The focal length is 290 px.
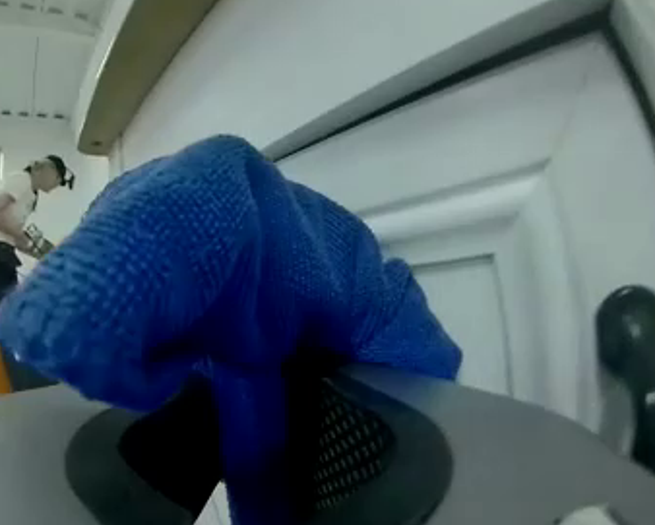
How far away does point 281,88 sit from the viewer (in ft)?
0.30

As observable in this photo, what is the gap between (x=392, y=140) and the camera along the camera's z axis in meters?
0.08

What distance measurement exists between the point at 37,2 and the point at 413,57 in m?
3.04

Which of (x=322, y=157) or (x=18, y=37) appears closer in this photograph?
(x=322, y=157)

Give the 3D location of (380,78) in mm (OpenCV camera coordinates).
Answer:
(17, -50, 73)

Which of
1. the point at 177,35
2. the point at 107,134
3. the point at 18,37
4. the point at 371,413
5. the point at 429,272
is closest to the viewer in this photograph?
the point at 371,413

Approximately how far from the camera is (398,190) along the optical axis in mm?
79

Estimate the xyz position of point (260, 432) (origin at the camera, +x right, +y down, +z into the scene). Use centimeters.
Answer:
(-1.9, 5.5, 9.0)

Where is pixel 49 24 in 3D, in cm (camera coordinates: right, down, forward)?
(-214.1, -179.4, 114.5)

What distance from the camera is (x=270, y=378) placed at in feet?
0.29

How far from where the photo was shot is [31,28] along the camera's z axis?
3.460ft

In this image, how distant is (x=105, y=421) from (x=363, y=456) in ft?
0.22

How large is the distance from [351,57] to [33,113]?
4.31 metres

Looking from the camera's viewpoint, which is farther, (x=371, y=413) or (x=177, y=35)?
(x=177, y=35)

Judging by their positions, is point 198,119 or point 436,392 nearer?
point 436,392

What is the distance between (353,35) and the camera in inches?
2.88

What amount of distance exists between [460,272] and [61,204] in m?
3.74

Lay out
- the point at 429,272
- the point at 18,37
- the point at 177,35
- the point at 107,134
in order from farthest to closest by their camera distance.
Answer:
the point at 18,37
the point at 107,134
the point at 177,35
the point at 429,272

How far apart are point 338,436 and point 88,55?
129.53 inches

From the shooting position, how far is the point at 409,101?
72 mm

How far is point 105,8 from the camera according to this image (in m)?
1.29

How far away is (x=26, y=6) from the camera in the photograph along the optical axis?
94.6 cm

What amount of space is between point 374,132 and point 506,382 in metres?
0.07
